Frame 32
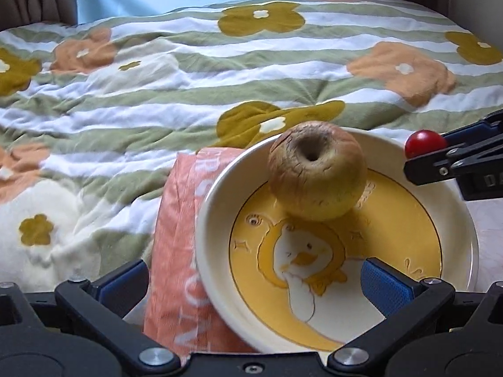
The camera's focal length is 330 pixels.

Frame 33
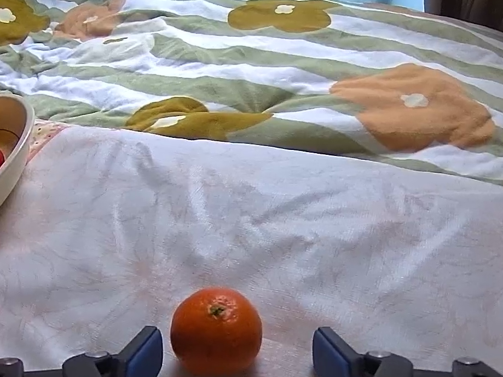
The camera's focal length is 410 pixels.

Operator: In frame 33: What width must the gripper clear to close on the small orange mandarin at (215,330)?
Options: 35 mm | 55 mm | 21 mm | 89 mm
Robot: 35 mm
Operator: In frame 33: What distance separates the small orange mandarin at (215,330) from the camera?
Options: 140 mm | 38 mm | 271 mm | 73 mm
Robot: 140 mm
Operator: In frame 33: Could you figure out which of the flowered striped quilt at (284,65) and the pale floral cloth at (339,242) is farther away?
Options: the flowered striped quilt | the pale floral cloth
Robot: the flowered striped quilt
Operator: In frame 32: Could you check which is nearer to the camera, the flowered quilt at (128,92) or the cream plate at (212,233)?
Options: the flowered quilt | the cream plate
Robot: the cream plate
